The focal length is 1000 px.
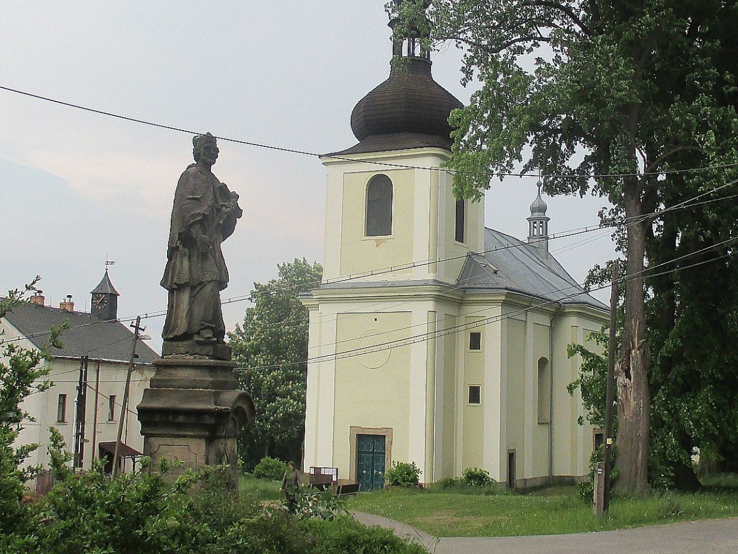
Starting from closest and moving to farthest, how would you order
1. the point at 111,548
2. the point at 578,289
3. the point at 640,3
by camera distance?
the point at 111,548 → the point at 640,3 → the point at 578,289

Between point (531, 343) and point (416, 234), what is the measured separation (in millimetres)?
7195

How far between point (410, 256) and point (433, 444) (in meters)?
6.50

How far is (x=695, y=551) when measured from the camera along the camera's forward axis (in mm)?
14353

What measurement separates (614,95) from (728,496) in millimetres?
9535

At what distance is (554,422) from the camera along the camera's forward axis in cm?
4082

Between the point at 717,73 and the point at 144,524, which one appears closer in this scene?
the point at 144,524

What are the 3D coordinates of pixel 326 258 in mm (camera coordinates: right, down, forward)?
(-1499, -674, 36329)

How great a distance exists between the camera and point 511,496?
29012mm

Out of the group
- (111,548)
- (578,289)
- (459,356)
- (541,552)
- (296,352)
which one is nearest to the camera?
(111,548)

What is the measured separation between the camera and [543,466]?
39.4 meters

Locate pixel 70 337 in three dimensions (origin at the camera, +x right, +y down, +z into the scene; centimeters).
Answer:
(-1374, 277, 4759)

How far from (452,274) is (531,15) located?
15433mm

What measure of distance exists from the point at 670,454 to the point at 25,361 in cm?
1911

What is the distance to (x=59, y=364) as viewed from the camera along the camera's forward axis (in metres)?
42.8

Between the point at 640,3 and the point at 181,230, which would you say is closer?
the point at 181,230

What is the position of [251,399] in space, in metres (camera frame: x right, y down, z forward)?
(-1.34, 1.41, 11.74)

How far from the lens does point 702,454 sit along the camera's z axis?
30740mm

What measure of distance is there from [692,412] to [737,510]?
2.80 m

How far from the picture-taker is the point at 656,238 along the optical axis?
76.3ft

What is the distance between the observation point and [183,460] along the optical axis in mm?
11040

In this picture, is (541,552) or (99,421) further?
(99,421)

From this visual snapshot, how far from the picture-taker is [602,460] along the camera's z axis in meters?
20.5
